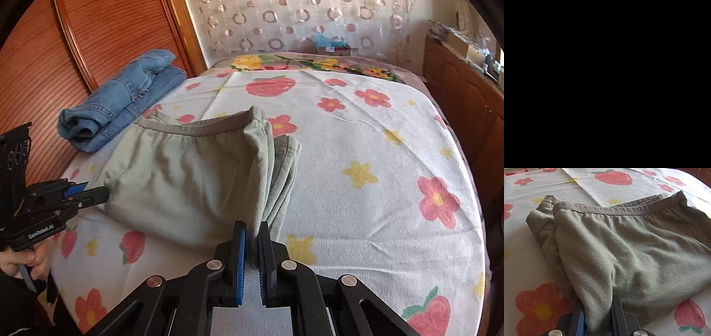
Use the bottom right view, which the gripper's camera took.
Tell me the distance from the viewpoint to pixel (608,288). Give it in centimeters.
Roughly 11.4 cm.

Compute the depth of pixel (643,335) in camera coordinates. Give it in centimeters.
Roughly 7.4 cm.

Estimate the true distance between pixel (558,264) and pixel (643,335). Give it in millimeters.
Roughly 100 mm.

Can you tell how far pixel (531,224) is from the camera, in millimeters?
Roughly 171 mm.

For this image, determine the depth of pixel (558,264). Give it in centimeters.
Roughly 14.9 cm.

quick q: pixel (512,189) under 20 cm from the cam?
No.

